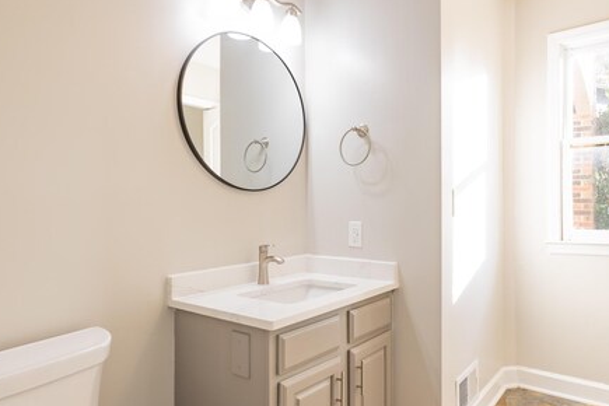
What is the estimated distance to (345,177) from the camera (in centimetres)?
229

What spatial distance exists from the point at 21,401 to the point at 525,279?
264 cm

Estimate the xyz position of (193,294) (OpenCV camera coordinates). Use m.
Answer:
(-0.46, 0.39, 1.91)

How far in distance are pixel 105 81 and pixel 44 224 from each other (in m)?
0.56

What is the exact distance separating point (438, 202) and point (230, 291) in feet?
3.40

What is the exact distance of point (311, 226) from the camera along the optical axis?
96.2 inches

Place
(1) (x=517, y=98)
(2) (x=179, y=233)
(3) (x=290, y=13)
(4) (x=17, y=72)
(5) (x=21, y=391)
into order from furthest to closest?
(1) (x=517, y=98), (3) (x=290, y=13), (2) (x=179, y=233), (4) (x=17, y=72), (5) (x=21, y=391)

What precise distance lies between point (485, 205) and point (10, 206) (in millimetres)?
2230

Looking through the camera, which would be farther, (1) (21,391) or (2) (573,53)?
(2) (573,53)

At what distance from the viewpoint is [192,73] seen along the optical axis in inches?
76.3

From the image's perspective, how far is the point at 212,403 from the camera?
1.72 metres

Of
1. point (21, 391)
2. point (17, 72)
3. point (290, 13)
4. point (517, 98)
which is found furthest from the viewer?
point (517, 98)

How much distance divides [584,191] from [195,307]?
2.40m

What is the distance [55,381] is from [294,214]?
1.33 meters

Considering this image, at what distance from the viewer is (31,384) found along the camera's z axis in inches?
50.1

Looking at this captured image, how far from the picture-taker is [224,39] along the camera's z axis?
6.74 ft

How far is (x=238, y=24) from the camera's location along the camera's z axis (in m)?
2.13

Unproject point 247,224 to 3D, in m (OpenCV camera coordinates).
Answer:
(-0.27, 0.11, 2.17)

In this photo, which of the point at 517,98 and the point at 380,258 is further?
the point at 517,98

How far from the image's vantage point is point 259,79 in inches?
86.7

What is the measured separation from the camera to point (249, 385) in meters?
1.57

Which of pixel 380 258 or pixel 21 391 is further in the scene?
pixel 380 258

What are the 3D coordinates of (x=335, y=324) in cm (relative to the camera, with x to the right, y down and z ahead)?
(13, 50, 176)
